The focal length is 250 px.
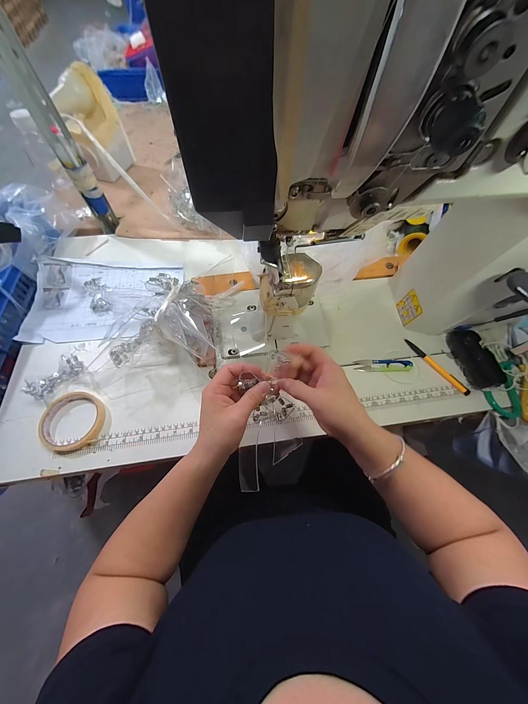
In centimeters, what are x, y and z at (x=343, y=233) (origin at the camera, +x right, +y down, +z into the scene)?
(7.6, -11.4, 24.3)

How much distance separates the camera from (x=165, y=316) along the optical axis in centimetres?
38.0

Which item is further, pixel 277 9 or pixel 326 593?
pixel 326 593

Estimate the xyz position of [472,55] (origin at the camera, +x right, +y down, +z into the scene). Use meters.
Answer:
(0.087, -0.124, 0.106)

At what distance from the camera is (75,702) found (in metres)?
0.171

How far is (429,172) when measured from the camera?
17.1 cm

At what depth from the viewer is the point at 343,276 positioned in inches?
19.19

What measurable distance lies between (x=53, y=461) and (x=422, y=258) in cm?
66.0

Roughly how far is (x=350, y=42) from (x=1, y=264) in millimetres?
621

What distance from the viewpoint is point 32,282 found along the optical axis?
533mm

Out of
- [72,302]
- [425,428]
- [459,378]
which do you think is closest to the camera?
[459,378]

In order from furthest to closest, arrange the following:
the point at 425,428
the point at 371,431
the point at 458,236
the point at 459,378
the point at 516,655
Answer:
1. the point at 425,428
2. the point at 459,378
3. the point at 458,236
4. the point at 371,431
5. the point at 516,655

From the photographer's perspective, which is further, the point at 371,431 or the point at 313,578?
the point at 371,431

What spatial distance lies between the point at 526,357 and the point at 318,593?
52.9 cm

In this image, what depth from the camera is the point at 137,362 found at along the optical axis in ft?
1.442

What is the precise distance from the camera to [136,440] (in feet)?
1.289

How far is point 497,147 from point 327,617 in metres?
0.348

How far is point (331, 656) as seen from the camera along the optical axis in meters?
0.171

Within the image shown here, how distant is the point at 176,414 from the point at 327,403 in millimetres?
256

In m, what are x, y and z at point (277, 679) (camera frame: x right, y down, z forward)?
(0.009, 0.209, 0.162)

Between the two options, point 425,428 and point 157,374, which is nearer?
point 157,374

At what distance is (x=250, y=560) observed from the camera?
24.3 cm

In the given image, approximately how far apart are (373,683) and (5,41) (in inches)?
31.82
